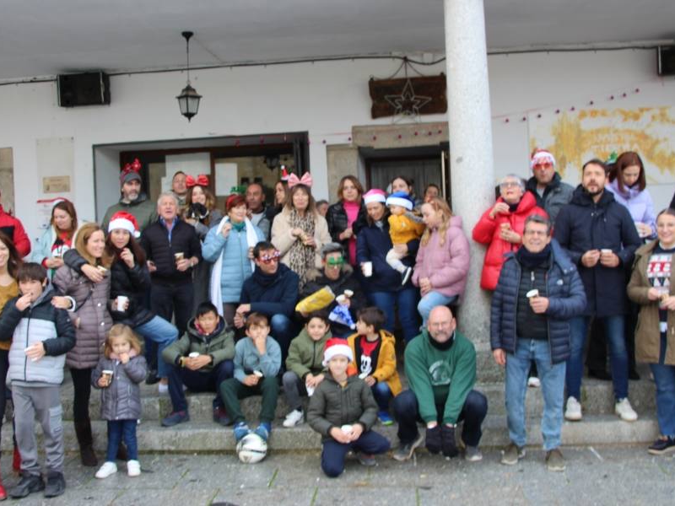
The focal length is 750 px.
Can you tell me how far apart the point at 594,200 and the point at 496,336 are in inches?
51.6

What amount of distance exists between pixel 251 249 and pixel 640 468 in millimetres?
3345

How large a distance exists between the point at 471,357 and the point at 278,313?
1.67 meters

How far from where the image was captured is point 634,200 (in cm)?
585

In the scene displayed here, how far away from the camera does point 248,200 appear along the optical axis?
7.13m

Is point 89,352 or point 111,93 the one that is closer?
point 89,352

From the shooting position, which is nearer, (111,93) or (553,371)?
(553,371)

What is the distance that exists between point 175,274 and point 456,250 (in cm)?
232

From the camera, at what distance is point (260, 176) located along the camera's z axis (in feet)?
31.0

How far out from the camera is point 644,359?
16.6 ft

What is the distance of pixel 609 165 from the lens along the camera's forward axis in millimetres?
6146

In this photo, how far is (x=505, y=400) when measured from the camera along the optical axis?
521 cm

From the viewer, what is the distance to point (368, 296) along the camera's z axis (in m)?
6.17

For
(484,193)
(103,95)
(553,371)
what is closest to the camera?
(553,371)

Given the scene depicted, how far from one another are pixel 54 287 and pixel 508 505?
331 cm

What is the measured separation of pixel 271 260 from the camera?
5999 mm

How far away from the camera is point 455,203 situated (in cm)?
611

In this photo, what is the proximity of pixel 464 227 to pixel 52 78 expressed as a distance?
18.5 feet

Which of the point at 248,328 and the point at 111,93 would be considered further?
the point at 111,93

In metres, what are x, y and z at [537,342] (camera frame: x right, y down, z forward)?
(1.30, 0.58, 4.92)

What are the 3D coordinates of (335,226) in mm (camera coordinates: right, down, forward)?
(-19, -237, 6723)

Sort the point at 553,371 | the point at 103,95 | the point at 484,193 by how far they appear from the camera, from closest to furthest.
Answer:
the point at 553,371 < the point at 484,193 < the point at 103,95

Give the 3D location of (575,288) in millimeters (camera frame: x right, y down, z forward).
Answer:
(1537, 232, 4903)
